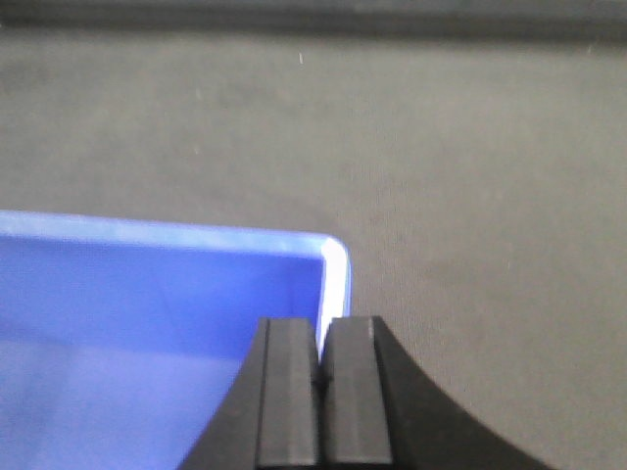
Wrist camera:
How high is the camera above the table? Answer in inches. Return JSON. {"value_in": 18}
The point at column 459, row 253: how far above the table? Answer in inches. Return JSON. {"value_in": 0}
